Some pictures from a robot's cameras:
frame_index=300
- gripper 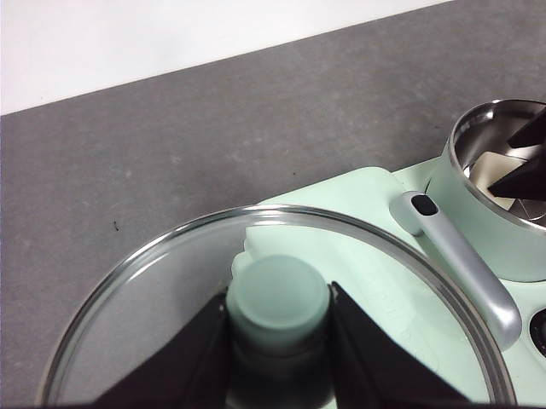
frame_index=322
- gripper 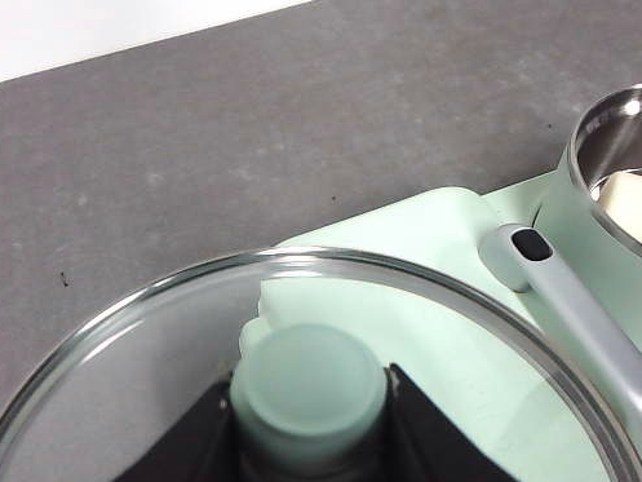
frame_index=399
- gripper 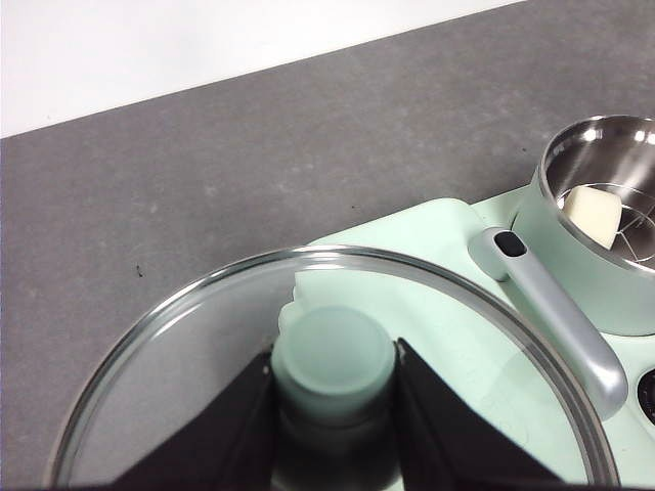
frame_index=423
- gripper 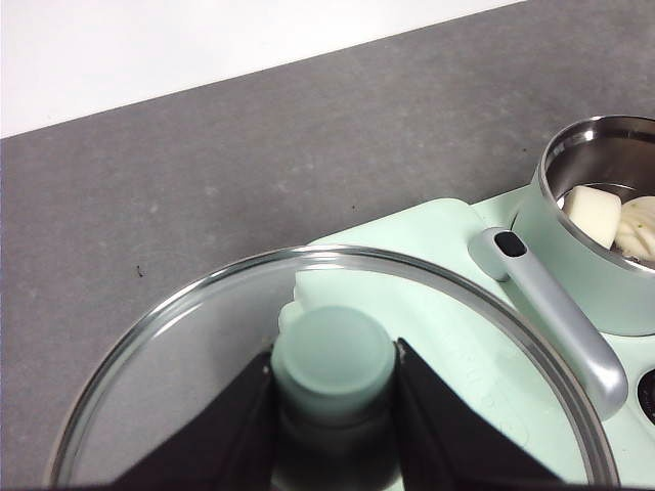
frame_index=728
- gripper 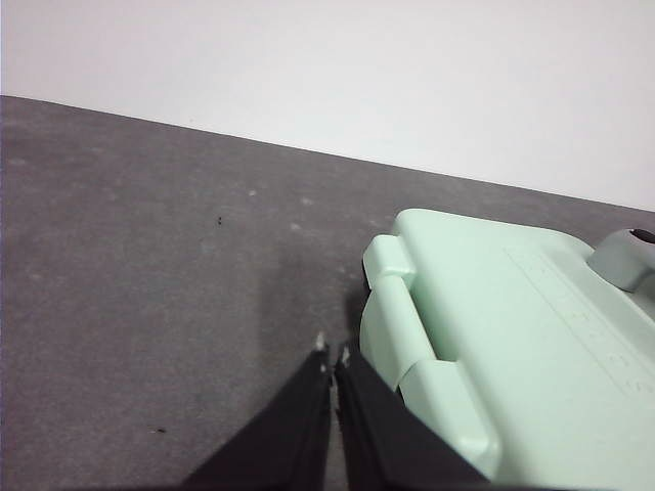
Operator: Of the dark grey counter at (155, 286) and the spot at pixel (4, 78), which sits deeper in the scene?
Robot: spot at pixel (4, 78)
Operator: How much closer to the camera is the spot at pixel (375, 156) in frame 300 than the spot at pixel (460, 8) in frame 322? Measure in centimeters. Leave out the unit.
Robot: 14.9
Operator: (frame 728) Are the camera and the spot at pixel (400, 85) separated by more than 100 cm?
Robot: no
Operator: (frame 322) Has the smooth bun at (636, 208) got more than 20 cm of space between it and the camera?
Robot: yes
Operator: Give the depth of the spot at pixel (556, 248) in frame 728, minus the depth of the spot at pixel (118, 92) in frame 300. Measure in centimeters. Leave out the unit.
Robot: -27.4
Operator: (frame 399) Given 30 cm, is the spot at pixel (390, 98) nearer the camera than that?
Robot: no
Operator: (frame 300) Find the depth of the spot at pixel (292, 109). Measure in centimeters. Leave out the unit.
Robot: 59.1
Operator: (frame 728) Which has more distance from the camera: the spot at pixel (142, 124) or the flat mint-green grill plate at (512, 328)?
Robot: spot at pixel (142, 124)
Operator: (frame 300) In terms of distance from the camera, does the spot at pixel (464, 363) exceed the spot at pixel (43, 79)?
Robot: no
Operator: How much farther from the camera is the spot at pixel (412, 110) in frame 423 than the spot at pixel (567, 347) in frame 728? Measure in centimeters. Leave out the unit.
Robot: 37.1
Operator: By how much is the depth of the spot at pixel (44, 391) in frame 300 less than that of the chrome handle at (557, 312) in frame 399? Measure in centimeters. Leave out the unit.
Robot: 16.5
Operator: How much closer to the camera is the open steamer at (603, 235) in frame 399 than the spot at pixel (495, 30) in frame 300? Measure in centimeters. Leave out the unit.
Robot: 36.5
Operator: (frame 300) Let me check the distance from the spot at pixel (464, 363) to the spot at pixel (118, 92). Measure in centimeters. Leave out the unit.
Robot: 62.5
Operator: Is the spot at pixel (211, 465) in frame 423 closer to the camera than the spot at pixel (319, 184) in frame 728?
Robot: yes
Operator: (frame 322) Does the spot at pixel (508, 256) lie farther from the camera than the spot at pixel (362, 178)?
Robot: no
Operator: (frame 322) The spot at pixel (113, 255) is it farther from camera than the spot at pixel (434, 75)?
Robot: no
